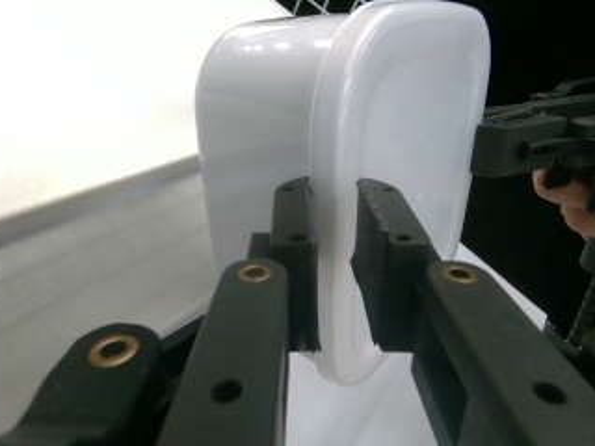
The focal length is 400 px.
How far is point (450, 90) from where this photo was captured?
17.3 cm

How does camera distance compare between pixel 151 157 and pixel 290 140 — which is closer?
pixel 290 140

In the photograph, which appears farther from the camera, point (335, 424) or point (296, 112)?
point (335, 424)

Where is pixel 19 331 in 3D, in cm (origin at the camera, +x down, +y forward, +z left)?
(7.5, 27.7, 19.0)

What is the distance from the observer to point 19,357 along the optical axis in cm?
26.7

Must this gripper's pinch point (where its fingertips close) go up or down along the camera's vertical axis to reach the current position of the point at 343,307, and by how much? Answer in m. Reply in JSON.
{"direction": "down", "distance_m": 0.022}

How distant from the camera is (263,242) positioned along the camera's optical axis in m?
0.09

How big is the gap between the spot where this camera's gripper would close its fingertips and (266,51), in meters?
0.07

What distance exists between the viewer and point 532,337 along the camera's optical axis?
58 millimetres

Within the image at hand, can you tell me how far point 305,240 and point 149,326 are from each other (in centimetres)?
27.2

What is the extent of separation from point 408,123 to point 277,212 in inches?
3.68

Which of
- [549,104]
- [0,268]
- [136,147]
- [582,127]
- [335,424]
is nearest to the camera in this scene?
[582,127]

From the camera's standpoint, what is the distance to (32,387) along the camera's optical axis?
10.21 inches

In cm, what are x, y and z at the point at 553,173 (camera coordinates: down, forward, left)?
(-2.7, 21.5, -13.9)

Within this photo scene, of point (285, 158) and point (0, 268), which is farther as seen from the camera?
point (0, 268)

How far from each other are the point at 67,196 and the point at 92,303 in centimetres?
11.3

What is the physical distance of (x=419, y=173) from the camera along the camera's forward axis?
0.18 meters

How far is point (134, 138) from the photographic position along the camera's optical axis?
44.5cm

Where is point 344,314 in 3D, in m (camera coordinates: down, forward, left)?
(0.032, 0.140, -0.017)

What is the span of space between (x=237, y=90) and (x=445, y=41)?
0.08 m

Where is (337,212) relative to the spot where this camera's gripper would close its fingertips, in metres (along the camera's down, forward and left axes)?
(-0.009, 0.007, 0.001)

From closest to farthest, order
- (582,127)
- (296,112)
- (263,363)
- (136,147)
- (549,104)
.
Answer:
(263,363) → (296,112) → (582,127) → (549,104) → (136,147)

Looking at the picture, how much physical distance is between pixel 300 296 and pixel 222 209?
0.328 feet

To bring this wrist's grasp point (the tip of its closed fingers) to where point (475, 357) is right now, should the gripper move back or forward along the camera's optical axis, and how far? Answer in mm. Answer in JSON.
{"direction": "back", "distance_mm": 57}

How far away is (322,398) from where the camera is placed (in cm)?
35.1

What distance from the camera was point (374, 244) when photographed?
3.46 inches
